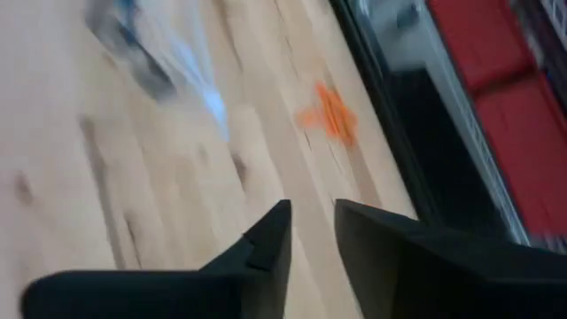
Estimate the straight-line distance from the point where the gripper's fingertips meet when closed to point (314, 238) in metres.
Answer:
0.234

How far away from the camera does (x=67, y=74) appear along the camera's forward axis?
27.5cm

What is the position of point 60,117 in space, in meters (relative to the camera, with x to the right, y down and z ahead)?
(-0.208, -0.040, 0.264)

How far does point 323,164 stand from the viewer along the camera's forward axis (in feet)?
1.192

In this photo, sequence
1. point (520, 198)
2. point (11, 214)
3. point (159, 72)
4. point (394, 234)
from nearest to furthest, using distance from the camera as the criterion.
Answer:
1. point (394, 234)
2. point (11, 214)
3. point (159, 72)
4. point (520, 198)

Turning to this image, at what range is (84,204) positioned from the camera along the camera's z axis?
9.96 inches

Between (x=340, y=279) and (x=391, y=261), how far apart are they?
0.290 m

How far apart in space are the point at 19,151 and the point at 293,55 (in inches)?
12.32

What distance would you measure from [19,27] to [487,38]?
129.5 centimetres

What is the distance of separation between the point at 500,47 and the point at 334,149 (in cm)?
102.9

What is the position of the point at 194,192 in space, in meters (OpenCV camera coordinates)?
(-0.092, 0.032, 0.292)

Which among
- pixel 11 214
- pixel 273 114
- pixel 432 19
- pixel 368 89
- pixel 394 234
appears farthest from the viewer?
pixel 432 19

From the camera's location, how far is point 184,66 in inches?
12.80

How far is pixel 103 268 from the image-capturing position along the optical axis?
0.246 m

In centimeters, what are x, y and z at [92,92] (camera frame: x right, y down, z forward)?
(-18.9, -6.7, 27.9)

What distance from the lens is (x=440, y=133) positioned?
690 millimetres

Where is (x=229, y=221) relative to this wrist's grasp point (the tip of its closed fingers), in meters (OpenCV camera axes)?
(-0.068, 0.045, 0.190)

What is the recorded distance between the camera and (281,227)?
0.079 metres

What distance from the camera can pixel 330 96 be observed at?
39.1cm

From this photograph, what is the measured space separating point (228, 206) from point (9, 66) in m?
0.237

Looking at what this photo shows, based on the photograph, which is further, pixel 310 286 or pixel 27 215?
pixel 310 286

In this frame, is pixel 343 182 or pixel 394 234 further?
pixel 343 182

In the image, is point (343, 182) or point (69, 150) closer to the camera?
point (69, 150)

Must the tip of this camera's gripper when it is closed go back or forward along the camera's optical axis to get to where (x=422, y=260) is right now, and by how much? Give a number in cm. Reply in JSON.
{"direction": "back", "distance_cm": 5.4}

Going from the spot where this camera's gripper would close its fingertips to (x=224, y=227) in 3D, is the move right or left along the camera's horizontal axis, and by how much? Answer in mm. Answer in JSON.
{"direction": "left", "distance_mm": 73}

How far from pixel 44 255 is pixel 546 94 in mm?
1314

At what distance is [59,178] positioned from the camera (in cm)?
25.1
